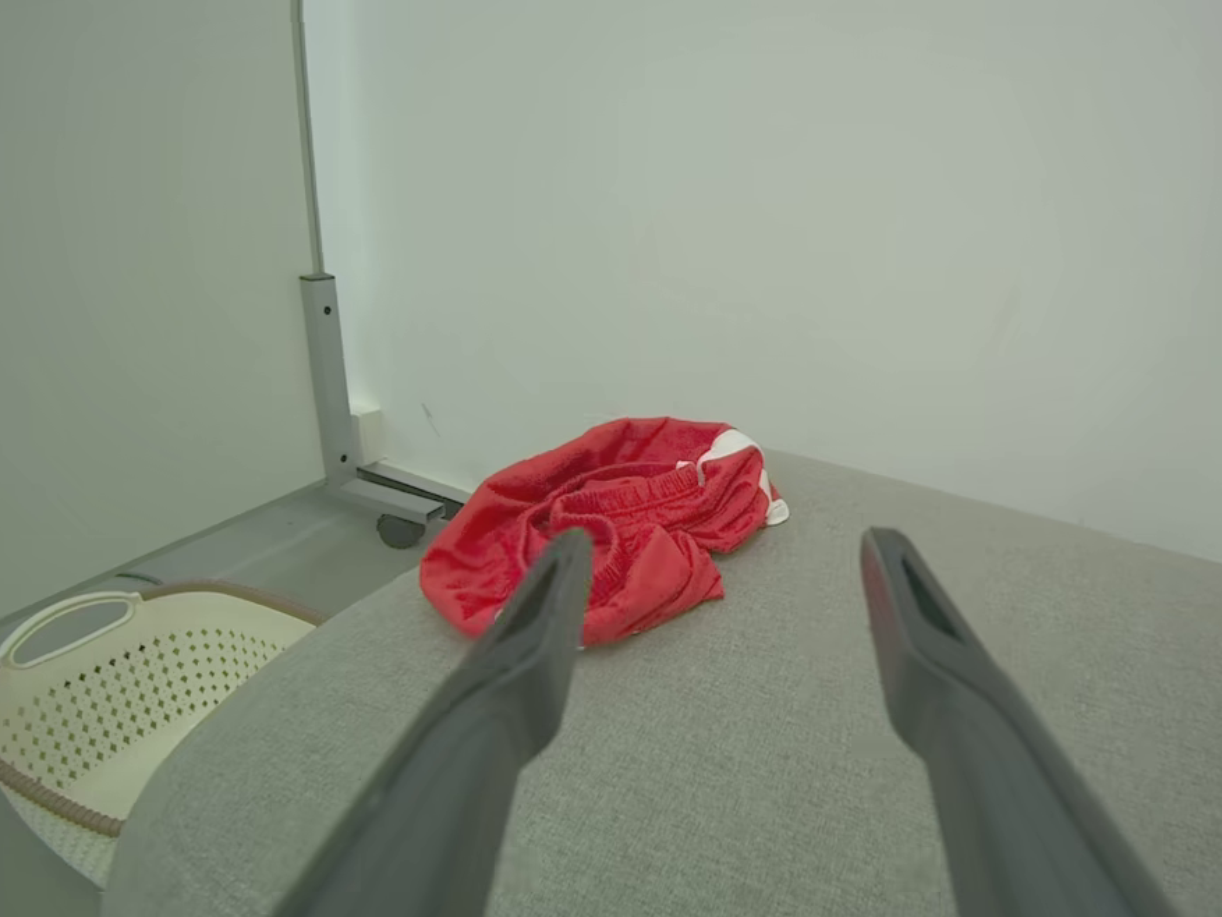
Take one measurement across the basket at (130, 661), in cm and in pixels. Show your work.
Physical size ≈ 23.9 cm
Endpoints: (12, 804), (196, 583)
Size in pixels = √((196 − 12)² + (804 − 583)²) = 288 px
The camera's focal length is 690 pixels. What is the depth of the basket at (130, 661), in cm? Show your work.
Depth = focal length × physical size / size in pixels = 690 × 23.9 / 288 = 57.3 cm
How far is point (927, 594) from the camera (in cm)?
8.9
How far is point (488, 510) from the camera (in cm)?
36.7
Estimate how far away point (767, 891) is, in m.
0.220
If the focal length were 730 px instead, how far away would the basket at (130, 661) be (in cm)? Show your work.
Depth = focal length × physical size / size in pixels = 730 × 23.9 / 288 = 60.6 cm
